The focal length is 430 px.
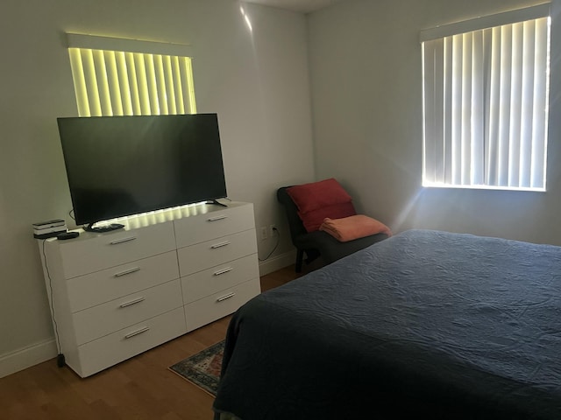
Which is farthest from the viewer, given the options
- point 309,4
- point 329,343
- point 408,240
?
point 309,4

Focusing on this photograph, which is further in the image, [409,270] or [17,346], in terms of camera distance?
[17,346]

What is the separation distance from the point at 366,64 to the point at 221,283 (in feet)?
7.61

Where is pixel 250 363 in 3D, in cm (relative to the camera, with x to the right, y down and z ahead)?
(-12, 60, 169)

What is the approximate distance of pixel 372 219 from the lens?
152 inches

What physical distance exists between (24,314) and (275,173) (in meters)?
2.32

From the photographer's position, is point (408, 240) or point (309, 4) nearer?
point (408, 240)

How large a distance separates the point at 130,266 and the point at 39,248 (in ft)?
1.84

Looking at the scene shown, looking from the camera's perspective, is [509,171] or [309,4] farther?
[309,4]

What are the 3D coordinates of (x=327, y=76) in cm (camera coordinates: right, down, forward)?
(45, -130, 418)

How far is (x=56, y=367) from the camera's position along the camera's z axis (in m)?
2.67

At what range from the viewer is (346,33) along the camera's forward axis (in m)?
3.94

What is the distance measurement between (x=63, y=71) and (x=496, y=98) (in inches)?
118

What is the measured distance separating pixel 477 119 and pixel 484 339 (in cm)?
234

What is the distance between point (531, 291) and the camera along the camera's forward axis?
175 centimetres

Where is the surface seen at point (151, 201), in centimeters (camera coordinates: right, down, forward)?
(-89, -6, 295)

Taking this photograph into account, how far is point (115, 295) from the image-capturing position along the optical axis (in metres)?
2.60

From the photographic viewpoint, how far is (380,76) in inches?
149

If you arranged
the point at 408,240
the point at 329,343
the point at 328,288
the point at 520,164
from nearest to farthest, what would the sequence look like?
the point at 329,343
the point at 328,288
the point at 408,240
the point at 520,164

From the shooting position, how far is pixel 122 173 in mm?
2775

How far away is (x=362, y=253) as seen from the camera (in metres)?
2.36

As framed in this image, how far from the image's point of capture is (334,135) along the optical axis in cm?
425

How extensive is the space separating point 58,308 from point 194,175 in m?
1.25
